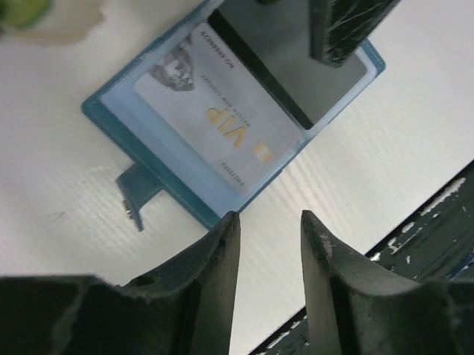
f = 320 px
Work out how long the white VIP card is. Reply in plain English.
Probably 8.8 centimeters.
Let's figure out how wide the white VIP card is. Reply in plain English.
My estimate is 5.3 centimeters.
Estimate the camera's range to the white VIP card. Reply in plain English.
Roughly 17.7 centimeters from the viewpoint.
